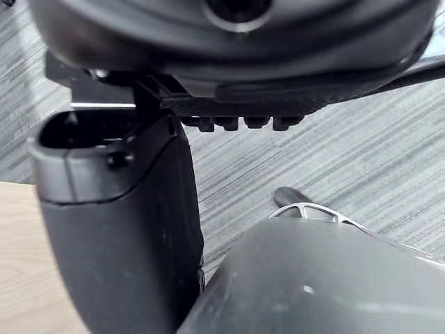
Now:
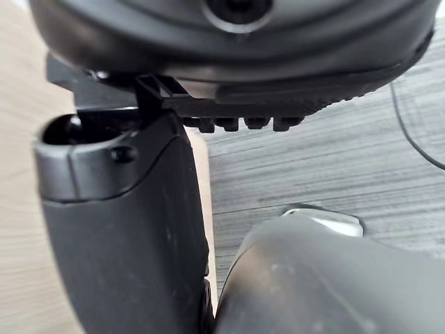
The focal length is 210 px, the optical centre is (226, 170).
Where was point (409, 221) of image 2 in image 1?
[262, 186]
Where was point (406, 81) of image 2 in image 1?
hidden
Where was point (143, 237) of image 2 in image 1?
moved
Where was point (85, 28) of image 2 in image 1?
on the gripper
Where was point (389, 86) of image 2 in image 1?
hidden
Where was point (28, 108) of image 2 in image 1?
out of view
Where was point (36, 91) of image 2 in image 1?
out of view
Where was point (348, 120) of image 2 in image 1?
hidden
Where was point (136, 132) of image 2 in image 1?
on the gripper
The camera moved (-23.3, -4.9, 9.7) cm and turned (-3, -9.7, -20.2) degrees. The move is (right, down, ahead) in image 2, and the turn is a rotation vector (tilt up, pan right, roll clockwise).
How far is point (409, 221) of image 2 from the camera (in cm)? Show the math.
Same point in image 1: (262, 186)
Lens distortion: small
Without the rotation = (262, 186) rotated by (3, 9.7, 20.2) degrees = (293, 194)
Parallax in x = 293 - 409 = -116 px
Pixels from centre = 293 - 226 = 67 px
Depth = (focal length * move right - pixels from centre * move ahead) / parallax = (210 * (-23.3) - 67 * 9.7) / (-116) = (-4893 - 649.9) / (-116) = -5542.9 / (-116) = 47.8 cm
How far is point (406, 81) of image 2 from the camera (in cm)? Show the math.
Same point in image 1: hidden, so can't triangulate
Estimated depth: about 52.3 cm
